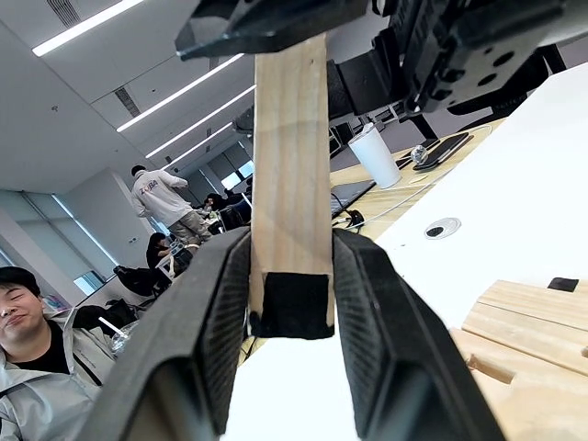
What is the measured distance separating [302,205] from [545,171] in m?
0.505

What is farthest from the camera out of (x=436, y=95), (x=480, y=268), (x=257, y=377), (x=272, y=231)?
(x=257, y=377)

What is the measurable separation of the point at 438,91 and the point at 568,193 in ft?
1.211

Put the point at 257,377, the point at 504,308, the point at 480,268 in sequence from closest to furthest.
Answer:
the point at 504,308, the point at 480,268, the point at 257,377

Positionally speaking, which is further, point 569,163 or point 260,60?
point 569,163

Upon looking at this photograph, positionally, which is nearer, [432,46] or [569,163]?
[432,46]

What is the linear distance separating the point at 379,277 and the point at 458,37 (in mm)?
87

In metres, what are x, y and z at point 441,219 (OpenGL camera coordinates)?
(0.262, 0.015, -0.489)

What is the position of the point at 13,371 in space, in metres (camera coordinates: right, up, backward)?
(-0.785, -0.407, -0.768)

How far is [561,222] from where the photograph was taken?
1.064ft

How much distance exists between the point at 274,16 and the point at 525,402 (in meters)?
0.265

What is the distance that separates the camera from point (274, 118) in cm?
10.3

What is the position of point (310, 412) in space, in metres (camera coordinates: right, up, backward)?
(0.021, -0.211, -0.319)

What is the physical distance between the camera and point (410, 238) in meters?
0.500

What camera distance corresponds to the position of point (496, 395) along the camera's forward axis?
20.1 cm

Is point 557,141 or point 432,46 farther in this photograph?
point 557,141

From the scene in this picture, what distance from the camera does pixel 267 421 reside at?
1.139 feet

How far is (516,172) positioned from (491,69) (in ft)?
1.515

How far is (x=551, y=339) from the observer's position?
214 mm

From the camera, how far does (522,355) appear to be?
0.214 metres

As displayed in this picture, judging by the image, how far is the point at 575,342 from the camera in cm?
20.2

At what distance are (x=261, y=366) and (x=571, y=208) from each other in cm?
47.2

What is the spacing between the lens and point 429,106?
5.51 inches
